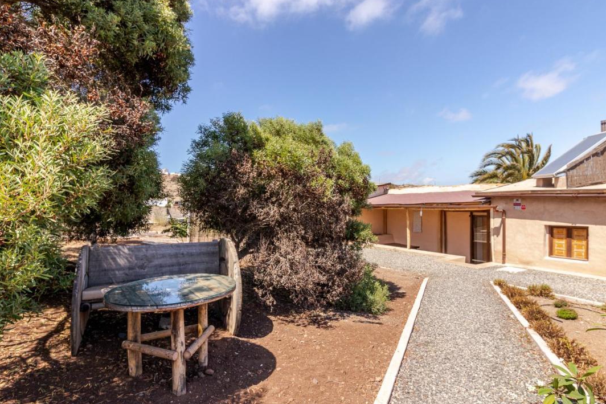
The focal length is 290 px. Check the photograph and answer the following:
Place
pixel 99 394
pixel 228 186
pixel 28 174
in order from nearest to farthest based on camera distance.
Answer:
pixel 28 174 < pixel 99 394 < pixel 228 186

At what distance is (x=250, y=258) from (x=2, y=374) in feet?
11.1

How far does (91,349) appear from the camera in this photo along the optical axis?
348cm

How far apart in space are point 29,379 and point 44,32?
12.5 ft

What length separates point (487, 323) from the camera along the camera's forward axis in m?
5.33

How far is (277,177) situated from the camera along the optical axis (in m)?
5.34

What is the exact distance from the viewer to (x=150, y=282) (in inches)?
134

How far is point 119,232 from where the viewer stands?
16.3 feet

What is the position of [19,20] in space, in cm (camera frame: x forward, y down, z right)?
(320, -194, -307)

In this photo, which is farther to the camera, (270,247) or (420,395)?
(270,247)

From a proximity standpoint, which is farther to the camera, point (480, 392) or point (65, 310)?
point (65, 310)

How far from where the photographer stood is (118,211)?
4.09 meters

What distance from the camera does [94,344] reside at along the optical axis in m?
3.58

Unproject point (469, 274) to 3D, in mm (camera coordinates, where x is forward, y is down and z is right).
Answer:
(9553, 2457, 5499)

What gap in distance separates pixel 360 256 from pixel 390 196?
44.7 ft

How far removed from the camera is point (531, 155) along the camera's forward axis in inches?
747

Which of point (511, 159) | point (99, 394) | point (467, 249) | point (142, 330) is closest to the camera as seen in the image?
point (99, 394)

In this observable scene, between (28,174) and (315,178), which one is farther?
(315,178)

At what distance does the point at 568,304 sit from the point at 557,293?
1331 millimetres

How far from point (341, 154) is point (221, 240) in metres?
3.62

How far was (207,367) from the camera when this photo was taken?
330cm

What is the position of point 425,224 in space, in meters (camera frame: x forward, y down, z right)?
(16.29, 1.34, 6.87)

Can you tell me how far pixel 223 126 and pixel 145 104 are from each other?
2249mm
